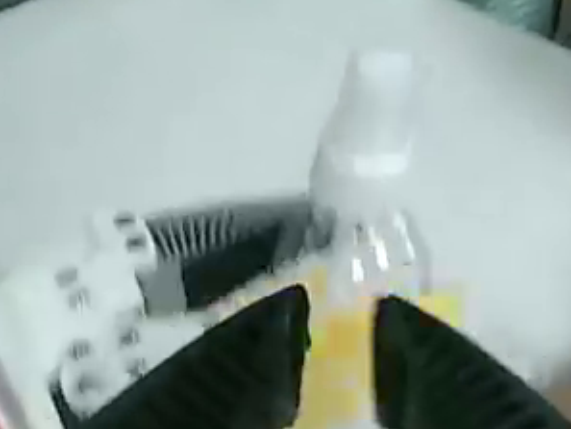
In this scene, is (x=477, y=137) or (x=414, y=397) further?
(x=477, y=137)

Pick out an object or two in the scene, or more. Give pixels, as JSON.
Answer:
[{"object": "held bottle", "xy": [364, 204]}]

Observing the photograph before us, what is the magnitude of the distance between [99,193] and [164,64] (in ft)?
0.450

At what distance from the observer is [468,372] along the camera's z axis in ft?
0.360

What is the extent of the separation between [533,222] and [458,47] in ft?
0.601

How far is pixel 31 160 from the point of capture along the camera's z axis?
57.9 centimetres

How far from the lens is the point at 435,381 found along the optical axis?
0.357 feet

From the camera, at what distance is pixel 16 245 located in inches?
20.70

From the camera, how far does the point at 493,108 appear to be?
1.890ft

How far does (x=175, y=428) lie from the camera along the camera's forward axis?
10.2cm

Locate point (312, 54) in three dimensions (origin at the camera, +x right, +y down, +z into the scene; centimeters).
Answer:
(2.0, -11.8, 63.6)

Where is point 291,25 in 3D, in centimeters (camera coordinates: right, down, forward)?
(0.4, -14.6, 66.6)

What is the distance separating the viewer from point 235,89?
2.014ft

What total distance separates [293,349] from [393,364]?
0.015 m

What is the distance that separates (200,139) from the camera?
0.578 metres

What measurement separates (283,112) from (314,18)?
4.64 inches
